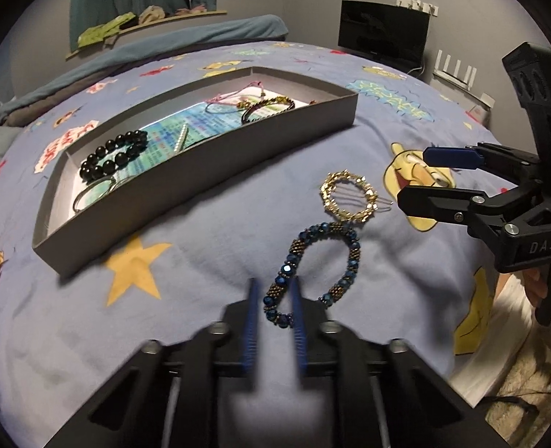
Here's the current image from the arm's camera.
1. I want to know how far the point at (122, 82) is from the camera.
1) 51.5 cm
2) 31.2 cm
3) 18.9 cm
1
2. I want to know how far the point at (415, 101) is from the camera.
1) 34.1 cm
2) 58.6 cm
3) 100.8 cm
1
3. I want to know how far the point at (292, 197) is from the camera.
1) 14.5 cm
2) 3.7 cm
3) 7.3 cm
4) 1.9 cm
1
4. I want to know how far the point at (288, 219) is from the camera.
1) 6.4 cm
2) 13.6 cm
2
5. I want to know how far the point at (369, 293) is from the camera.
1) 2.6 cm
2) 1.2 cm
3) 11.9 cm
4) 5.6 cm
3
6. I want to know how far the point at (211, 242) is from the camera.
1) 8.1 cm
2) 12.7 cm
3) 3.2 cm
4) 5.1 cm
2
